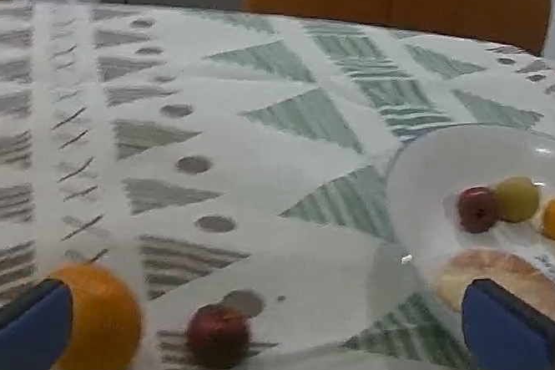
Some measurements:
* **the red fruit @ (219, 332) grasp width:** 2.4 cm
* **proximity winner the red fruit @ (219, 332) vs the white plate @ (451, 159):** the red fruit
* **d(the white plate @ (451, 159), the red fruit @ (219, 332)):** 17.2 cm
